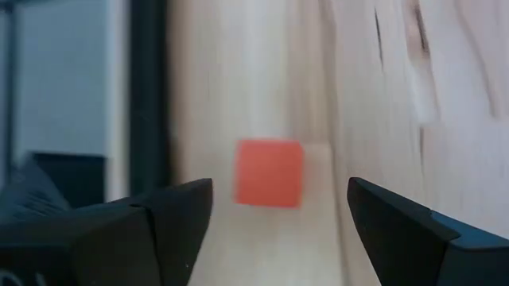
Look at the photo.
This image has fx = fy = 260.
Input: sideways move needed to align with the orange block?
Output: left: 0.5 centimeters
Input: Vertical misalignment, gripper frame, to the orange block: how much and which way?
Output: up: 1.1 centimeters
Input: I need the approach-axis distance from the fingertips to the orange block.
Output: roughly 0.8 centimeters
